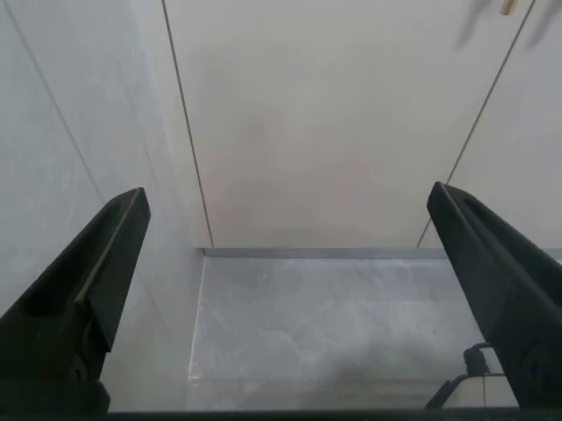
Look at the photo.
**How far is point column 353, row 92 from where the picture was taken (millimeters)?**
Approx. 478 millimeters

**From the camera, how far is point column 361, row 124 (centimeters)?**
Approx. 51.8 centimeters

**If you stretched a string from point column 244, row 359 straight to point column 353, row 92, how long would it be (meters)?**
Approx. 0.485 meters

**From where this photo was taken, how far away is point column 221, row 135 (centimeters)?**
Approx. 52.4 centimeters

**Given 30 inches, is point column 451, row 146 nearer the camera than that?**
Yes

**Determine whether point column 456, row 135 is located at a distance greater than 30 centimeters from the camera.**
Yes

